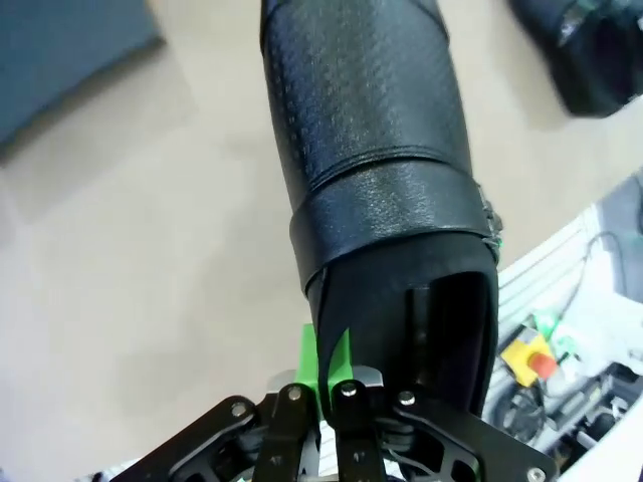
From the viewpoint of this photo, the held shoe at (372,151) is 98 mm away.
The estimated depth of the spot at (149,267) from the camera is 314 mm.
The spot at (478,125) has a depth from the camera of 355 mm.
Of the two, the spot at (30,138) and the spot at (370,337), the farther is the spot at (30,138).
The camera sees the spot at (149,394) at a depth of 334 mm.
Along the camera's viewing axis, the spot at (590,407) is 666 mm out.
